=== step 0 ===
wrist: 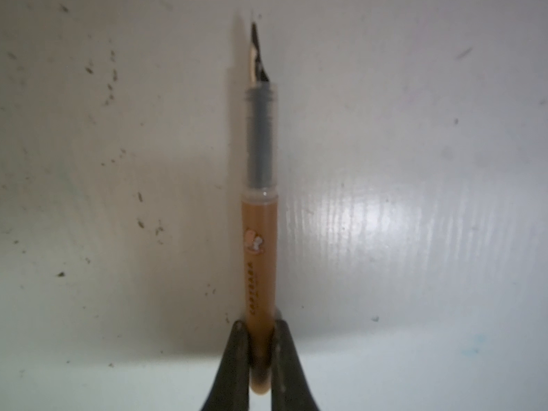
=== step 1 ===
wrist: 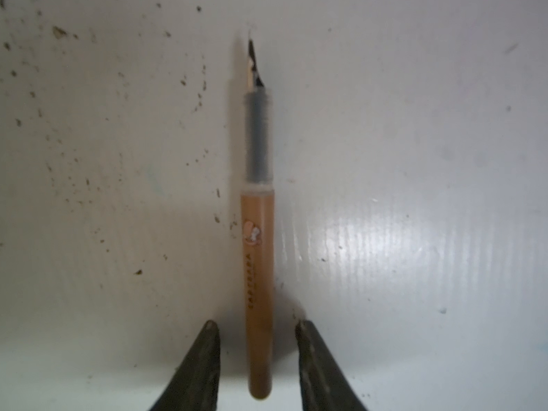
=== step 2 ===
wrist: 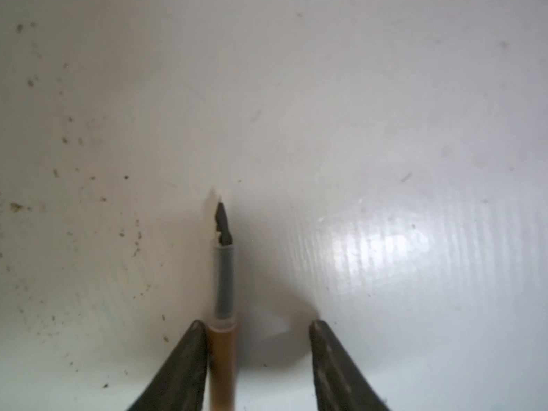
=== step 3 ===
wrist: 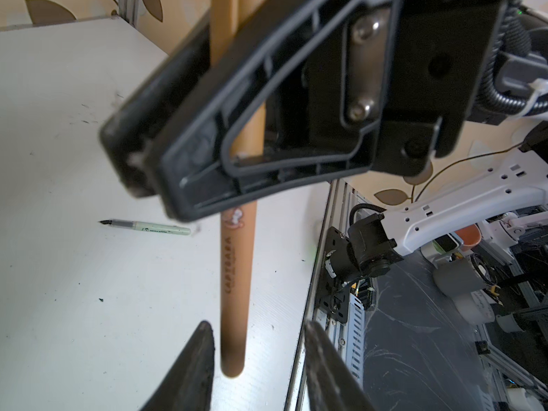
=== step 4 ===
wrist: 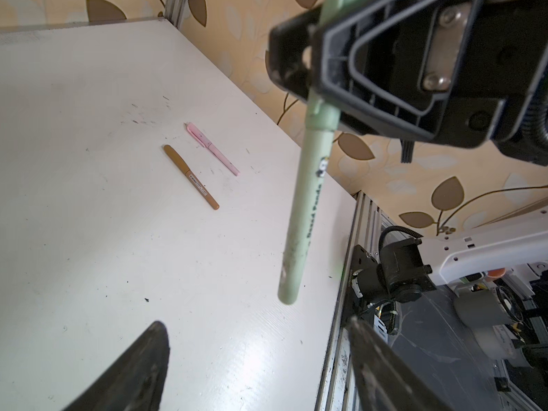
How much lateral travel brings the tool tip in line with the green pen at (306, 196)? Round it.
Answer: right 2cm
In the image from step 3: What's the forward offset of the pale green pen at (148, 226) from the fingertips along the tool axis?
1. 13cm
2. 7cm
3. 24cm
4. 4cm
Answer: 3. 24cm
